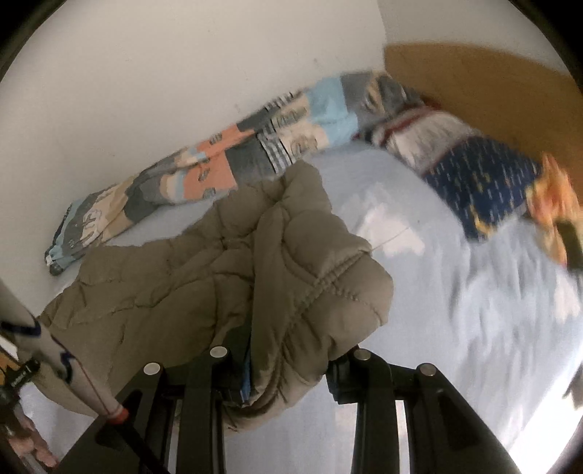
From the look of it, the point at (x=313, y=422) is 19 centimeters from the camera.
The vector from the point at (x=187, y=83) to the point at (x=306, y=113) has a length of 66 centimeters.
Relative to the camera, the point at (x=306, y=113) sits at a depth of 62 centimeters.
Between the point at (x=187, y=83) and the point at (x=285, y=135), the one that lies farther from the camera is the point at (x=187, y=83).
Seen from the camera, the point at (x=174, y=92) lies at a depth of 77 centimeters.
